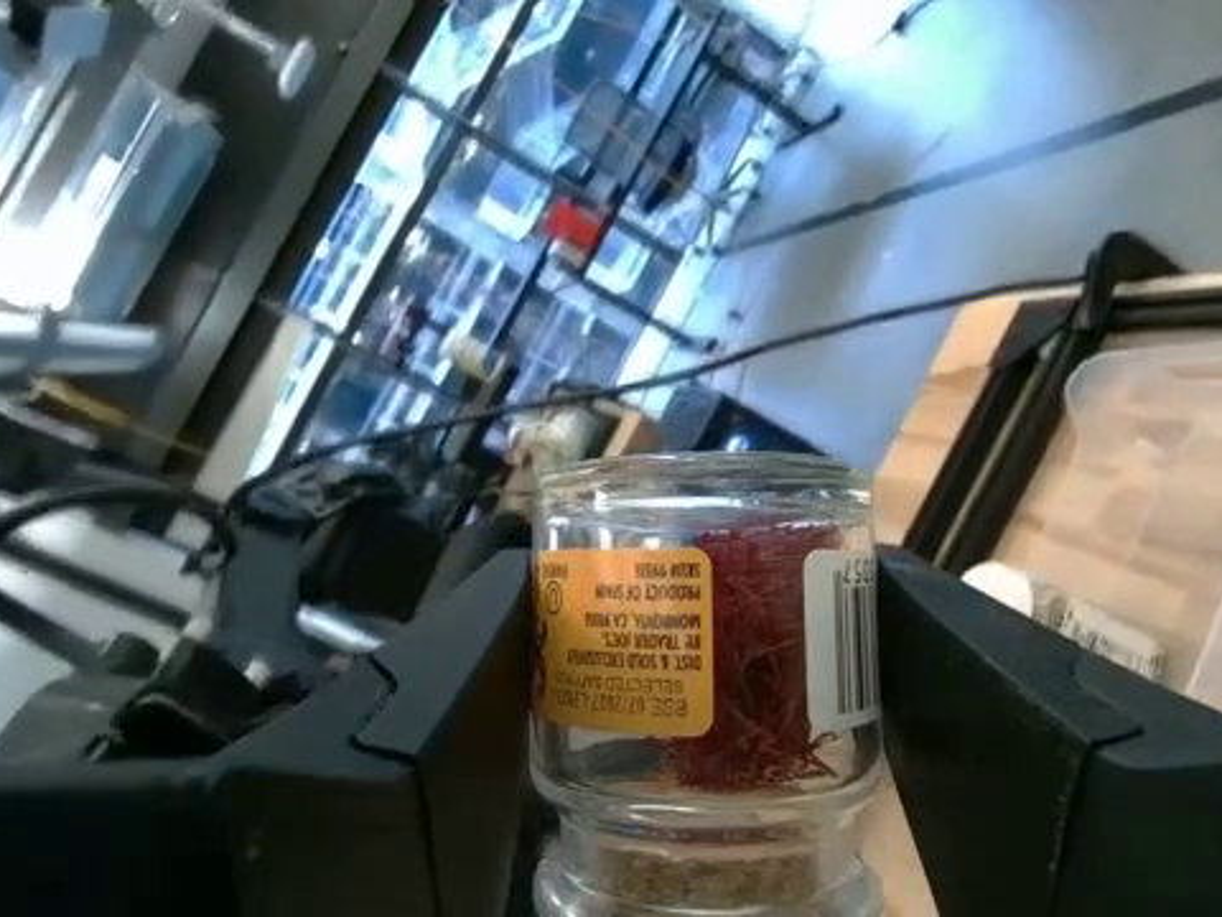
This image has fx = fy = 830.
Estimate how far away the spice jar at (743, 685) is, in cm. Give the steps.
Physical span ≈ 3.6 cm
Opposite edges: (533, 685), (877, 685)
Apparent span = 877 − 533 = 344 px
Depth = focal length × physical span ÷ apparent span = 830 × 3.6 ÷ 344 = 8.7 cm
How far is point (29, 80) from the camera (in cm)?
248.4
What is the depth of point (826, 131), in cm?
424.4
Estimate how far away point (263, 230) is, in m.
3.828
